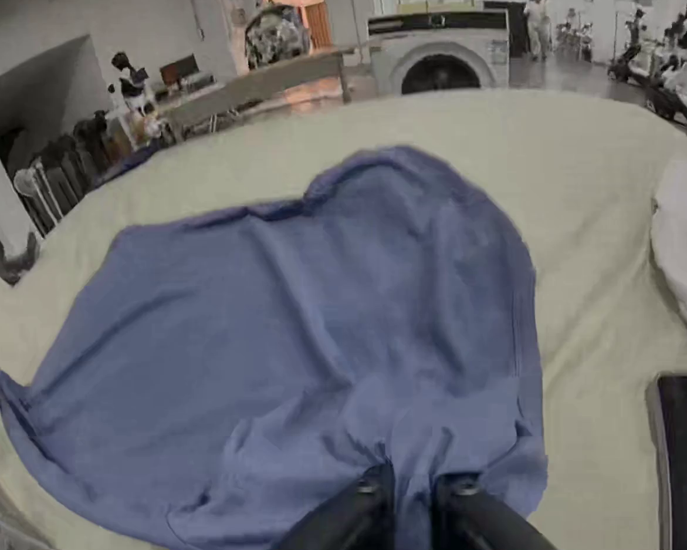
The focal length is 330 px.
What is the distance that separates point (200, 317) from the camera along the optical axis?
0.344 meters

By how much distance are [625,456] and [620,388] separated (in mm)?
52

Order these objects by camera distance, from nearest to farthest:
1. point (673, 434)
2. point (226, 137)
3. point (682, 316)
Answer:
point (673, 434)
point (682, 316)
point (226, 137)

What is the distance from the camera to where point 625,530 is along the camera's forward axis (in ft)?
0.339

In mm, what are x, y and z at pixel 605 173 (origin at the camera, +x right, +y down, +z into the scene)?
(368, -166, 371)

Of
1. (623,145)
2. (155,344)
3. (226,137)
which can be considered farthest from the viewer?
(226,137)

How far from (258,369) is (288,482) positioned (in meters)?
0.134

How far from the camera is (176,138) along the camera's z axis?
1.178 metres

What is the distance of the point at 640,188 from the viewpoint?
329mm

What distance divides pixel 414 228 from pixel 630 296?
22.2 cm

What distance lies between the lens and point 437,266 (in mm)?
288

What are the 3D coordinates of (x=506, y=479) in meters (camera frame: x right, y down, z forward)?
(0.075, 0.098, 0.126)

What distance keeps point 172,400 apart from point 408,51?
148.6cm

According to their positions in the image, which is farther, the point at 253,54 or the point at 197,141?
the point at 253,54

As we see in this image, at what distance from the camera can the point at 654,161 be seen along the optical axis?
385 mm

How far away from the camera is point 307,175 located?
0.540 m

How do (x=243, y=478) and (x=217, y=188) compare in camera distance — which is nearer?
(x=243, y=478)

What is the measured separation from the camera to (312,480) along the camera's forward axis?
14.7cm

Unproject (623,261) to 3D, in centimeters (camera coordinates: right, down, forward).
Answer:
(26.9, -2.4, 24.6)

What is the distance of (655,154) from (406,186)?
1.635 feet

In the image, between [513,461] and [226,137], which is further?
[226,137]

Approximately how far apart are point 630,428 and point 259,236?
1.392 ft

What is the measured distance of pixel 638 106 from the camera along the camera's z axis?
66.8 cm
